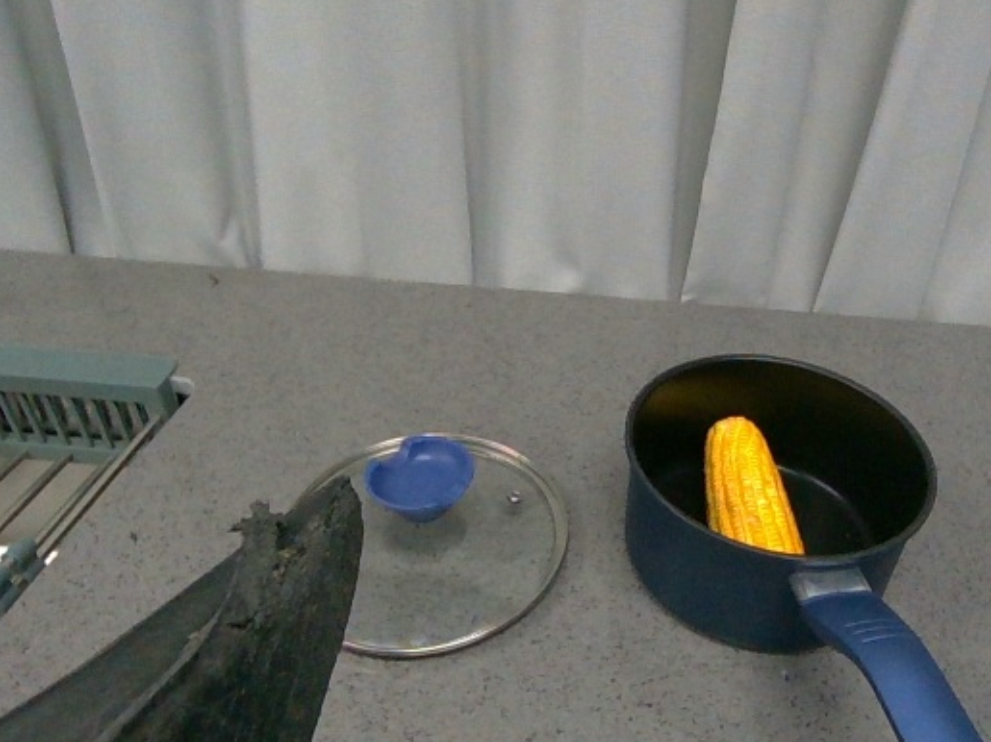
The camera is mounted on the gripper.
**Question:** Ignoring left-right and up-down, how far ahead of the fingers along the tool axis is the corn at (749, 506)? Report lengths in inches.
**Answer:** 9.3 inches.

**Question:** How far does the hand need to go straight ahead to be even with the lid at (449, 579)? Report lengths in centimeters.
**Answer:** 24.1 centimeters.

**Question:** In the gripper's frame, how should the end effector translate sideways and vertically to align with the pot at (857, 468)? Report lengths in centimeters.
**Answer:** Right 15.0 centimeters / down 22.7 centimeters.

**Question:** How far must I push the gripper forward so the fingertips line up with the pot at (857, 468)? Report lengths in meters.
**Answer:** 0.307 meters.

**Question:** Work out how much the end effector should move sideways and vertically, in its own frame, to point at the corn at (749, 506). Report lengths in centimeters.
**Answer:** Right 6.7 centimeters / down 19.7 centimeters.

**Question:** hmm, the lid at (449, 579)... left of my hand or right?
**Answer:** Left.

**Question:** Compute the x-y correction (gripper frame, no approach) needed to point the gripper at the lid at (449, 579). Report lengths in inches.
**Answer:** Left 3.8 inches / down 10.0 inches.

